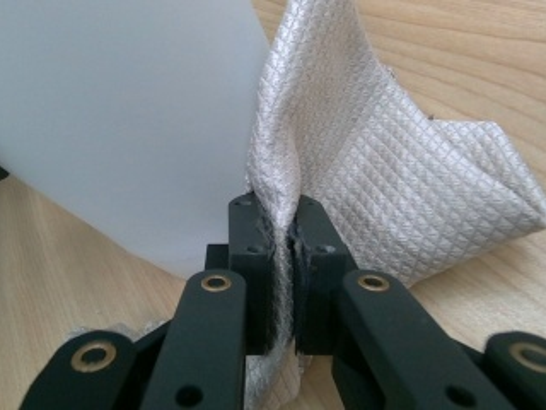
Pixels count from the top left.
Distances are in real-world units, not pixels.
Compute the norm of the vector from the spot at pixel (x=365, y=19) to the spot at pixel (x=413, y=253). Approx. 5.2 inches.
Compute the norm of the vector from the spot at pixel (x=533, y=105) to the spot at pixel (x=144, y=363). Approx. 5.5 inches.
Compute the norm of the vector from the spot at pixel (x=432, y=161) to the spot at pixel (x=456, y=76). Approx. 2.7 inches.
